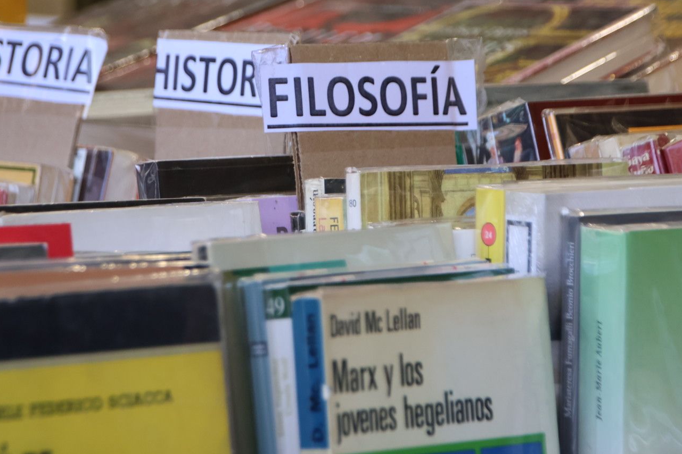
| nearer to lens (the white book at pixel (141, 224) / the surface at (141, 123)) | The white book at pixel (141, 224) |
| sensor-to-book with yellow cover at pixel (446, 187) distance | 699 millimeters |
| Distance (the white book at pixel (141, 224), the book with yellow cover at pixel (446, 187)) | 156 millimeters |
| viewer distance to the surface at (23, 174) | 849 millimeters |
| Distance (the surface at (141, 123), the surface at (274, 295)) | 504 millimeters |
| camera range to the surface at (274, 295) | 560 millimeters |
| the surface at (634, 251) camera distance | 583 millimeters |
